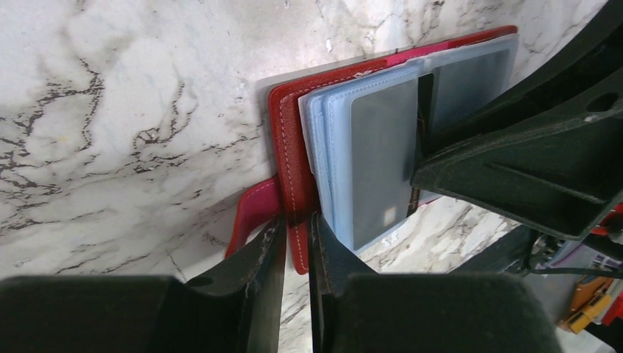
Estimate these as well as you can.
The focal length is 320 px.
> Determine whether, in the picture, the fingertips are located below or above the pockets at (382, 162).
Below.
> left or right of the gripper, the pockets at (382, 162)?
Right.
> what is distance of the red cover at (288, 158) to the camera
Approximately 5.2 inches.
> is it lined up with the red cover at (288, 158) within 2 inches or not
Yes.
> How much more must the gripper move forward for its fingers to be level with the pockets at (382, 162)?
Approximately 1.0 inches.
